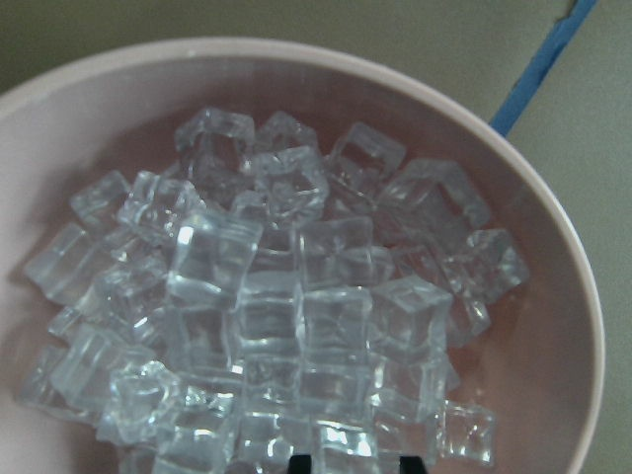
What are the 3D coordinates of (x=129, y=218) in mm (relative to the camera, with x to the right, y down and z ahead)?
(-58, -5, 141)

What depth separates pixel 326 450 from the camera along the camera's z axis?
0.508 feet

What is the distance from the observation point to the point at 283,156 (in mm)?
142

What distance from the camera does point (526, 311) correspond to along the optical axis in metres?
0.15

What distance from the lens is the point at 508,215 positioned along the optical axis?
0.13m

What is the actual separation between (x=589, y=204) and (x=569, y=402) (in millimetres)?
119

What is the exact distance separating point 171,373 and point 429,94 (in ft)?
0.40

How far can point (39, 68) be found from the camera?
0.590 feet

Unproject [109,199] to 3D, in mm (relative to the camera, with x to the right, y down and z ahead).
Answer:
(-73, -12, 160)

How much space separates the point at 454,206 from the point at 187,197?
0.08 m

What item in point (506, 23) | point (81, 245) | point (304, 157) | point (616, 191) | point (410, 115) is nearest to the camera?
point (410, 115)

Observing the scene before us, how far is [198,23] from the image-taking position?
0.18 metres

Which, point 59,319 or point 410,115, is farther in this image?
point 59,319

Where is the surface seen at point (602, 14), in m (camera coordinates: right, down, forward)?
(0.123, -0.095, 0.195)

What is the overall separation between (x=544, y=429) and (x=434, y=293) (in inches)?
2.18

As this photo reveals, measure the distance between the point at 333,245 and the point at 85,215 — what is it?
0.09 m

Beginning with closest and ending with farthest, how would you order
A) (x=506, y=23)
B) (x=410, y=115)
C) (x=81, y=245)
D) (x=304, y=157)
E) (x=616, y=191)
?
(x=410, y=115), (x=304, y=157), (x=81, y=245), (x=506, y=23), (x=616, y=191)

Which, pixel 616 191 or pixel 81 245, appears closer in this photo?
pixel 81 245

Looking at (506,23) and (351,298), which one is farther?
(506,23)

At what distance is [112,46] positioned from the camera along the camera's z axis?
0.18 m

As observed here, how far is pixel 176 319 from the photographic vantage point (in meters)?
0.16

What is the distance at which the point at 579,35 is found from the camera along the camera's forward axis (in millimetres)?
197

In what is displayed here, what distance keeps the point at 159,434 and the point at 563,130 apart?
0.21 meters
